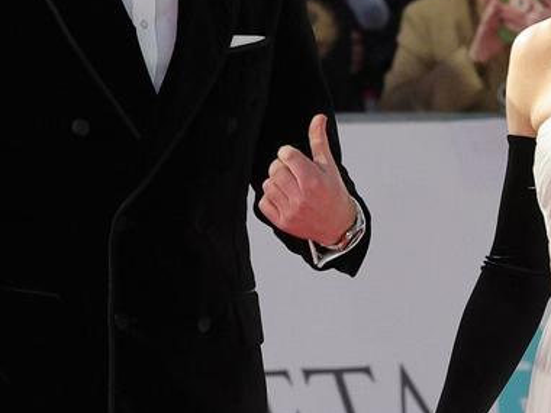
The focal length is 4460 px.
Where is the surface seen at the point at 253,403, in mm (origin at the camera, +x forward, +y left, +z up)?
(5859, 29, -259)

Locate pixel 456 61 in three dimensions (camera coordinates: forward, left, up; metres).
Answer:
(12.54, -0.51, 0.41)

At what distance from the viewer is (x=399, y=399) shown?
11.3 metres

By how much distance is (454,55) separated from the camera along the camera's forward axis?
12584 millimetres

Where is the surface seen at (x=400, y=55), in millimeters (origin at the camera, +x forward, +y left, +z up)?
(12627, -355, 427)

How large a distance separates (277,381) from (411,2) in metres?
1.99

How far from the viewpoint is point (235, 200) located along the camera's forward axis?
588 centimetres

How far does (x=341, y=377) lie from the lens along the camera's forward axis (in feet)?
37.0

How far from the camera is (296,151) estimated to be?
571 centimetres

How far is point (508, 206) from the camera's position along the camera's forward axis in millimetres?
6758

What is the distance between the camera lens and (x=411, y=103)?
1253 cm

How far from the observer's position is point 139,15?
5.76 meters

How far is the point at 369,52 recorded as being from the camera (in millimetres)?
12708
